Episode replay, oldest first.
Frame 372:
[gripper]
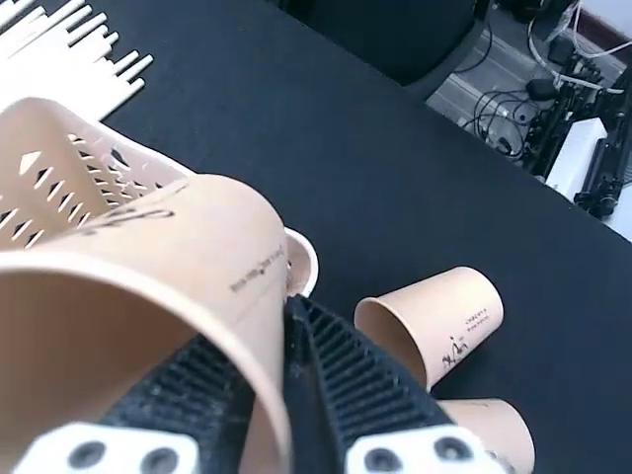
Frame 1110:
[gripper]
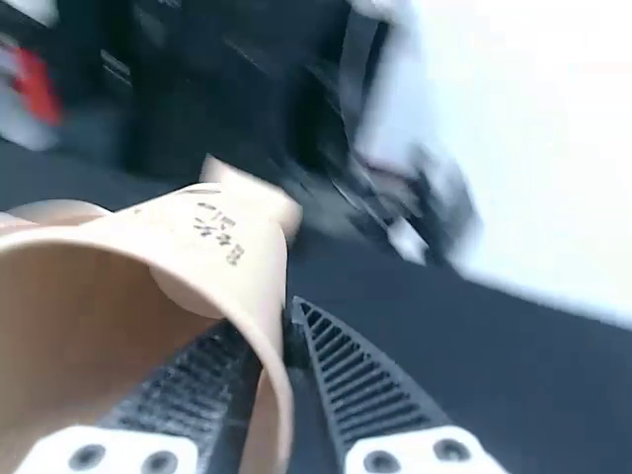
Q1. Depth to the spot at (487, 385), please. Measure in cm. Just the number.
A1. 42.3

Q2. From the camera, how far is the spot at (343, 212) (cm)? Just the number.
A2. 131.7

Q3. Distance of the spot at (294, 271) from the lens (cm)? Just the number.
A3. 46.7

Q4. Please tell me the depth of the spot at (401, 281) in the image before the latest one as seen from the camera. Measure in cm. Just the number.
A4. 36.1

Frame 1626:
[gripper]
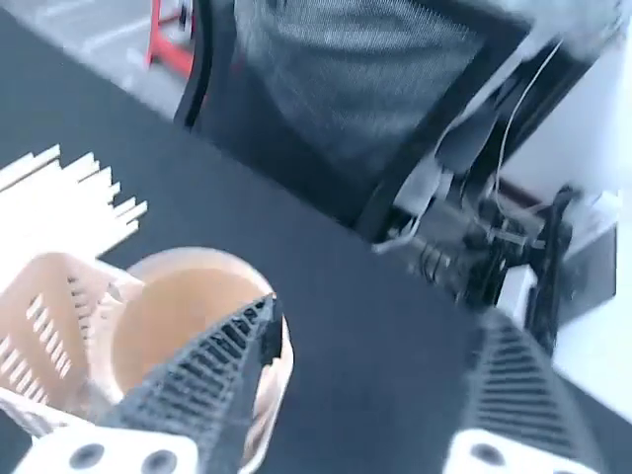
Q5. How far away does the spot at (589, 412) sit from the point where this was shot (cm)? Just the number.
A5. 44.3

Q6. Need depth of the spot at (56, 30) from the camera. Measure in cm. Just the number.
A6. 170.6

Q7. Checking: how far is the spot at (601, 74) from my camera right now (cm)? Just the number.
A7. 125.1

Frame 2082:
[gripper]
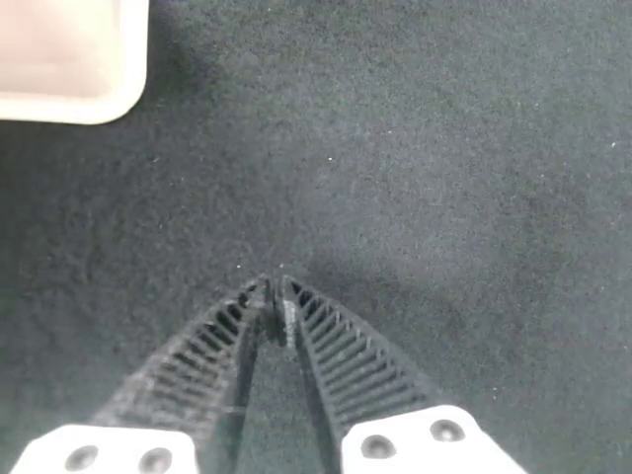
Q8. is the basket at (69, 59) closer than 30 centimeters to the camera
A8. Yes.

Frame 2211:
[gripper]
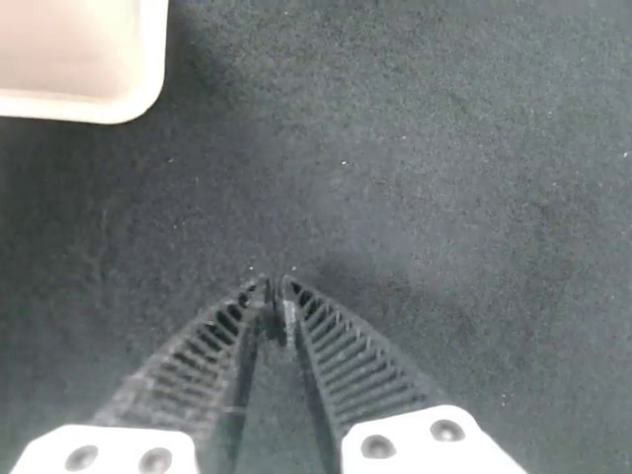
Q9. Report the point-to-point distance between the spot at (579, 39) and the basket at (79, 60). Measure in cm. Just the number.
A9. 19.1

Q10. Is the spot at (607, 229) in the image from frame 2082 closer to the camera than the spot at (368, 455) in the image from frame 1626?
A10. Yes.

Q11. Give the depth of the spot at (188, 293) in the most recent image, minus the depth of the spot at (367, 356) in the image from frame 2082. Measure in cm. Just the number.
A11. 5.4

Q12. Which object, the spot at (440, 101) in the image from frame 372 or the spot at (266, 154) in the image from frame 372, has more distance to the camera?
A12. spot at (440, 101) in the image from frame 372

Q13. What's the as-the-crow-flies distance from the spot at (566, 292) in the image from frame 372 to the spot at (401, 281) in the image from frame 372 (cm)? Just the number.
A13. 14.7

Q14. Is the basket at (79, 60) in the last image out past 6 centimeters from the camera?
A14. Yes.

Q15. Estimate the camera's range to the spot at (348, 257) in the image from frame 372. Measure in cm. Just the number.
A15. 35.8

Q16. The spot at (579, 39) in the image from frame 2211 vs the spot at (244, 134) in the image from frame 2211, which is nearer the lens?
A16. spot at (244, 134) in the image from frame 2211

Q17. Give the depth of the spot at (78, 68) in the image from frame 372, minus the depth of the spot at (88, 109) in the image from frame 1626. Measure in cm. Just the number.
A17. -14.3

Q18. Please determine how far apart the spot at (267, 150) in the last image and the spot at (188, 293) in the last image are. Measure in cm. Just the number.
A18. 5.8

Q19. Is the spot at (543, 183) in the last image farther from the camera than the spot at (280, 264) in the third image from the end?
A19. No.

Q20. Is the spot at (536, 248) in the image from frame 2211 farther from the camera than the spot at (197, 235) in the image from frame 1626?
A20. No.

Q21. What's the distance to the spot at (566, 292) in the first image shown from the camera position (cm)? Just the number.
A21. 38.4

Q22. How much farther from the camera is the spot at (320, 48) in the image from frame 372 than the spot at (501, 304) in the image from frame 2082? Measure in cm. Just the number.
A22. 23.9

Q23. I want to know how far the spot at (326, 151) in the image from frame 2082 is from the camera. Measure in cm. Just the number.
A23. 16.6

